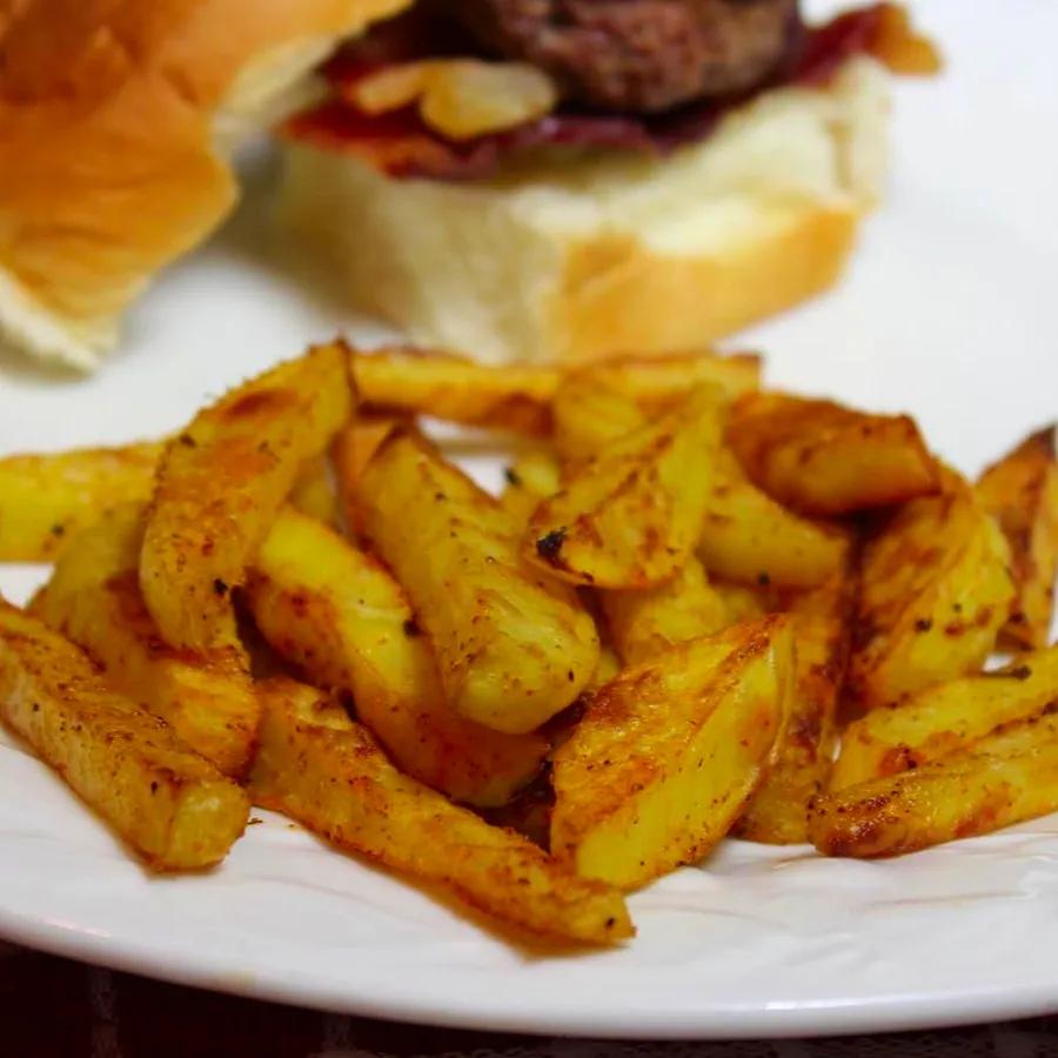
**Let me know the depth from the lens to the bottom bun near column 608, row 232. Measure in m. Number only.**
0.368

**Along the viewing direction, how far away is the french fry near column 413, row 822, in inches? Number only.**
9.1

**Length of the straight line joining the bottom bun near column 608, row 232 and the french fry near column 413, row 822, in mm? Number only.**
159

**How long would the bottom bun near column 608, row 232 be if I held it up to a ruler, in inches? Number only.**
3.6

